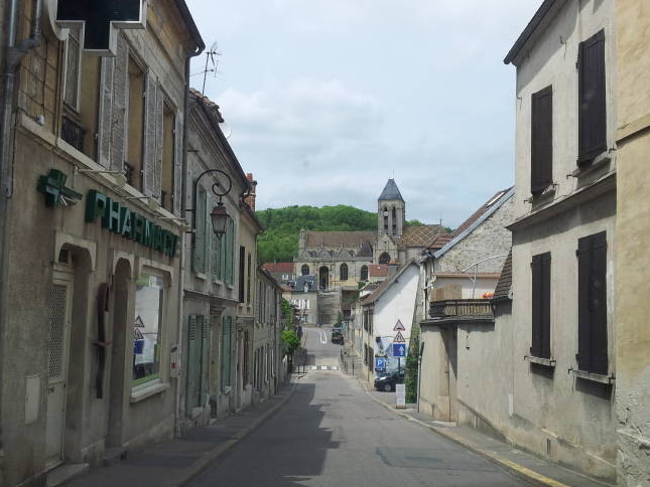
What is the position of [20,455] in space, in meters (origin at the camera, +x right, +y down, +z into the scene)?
(-2.96, 2.07, 7.31)

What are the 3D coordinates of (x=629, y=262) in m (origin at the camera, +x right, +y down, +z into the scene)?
(3.16, 0.19, 7.70)

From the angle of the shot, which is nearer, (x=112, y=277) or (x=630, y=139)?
(x=630, y=139)

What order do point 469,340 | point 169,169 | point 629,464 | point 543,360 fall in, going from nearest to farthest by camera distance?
point 629,464
point 543,360
point 169,169
point 469,340

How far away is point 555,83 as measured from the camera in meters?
11.8

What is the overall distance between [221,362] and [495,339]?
8.67m

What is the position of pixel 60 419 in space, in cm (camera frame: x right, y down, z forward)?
(-327, 218, 929)

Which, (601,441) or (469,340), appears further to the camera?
(469,340)

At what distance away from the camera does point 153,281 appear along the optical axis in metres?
12.8

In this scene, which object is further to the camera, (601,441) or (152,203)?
(152,203)

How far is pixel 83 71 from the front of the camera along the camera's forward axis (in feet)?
31.7

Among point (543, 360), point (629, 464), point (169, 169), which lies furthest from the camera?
point (169, 169)

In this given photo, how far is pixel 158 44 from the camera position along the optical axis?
12.9 m

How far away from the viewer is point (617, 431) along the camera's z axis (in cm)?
803

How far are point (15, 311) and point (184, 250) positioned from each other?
8018mm

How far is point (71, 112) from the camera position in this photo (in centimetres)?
915

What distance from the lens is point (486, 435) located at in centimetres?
1609

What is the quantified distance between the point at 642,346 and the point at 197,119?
452 inches

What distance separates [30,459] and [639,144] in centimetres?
695

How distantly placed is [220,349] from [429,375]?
8.44 meters

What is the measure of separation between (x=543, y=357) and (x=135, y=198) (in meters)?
6.75

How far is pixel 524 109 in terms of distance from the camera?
1348cm

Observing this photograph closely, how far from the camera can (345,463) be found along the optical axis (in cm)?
1149
